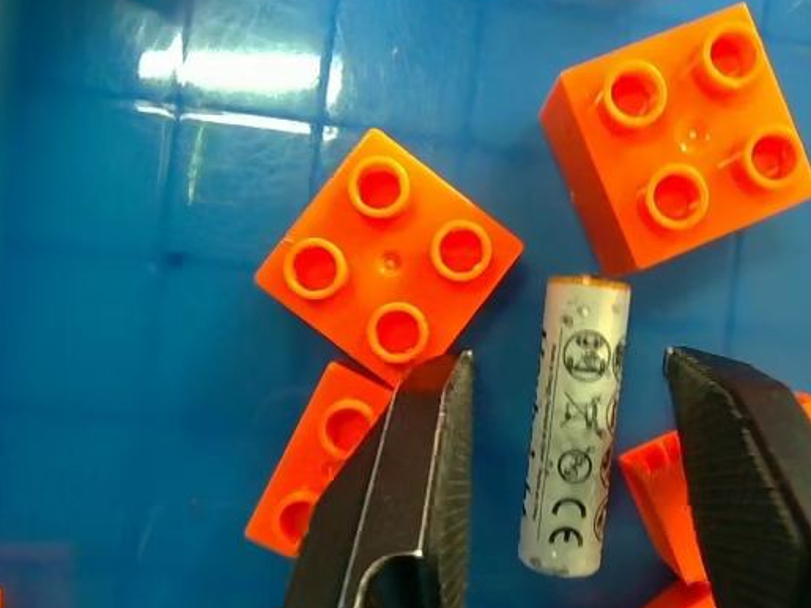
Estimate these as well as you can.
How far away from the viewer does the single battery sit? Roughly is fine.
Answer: Looks like 10 centimetres.
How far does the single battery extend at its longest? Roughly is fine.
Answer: 5 centimetres.
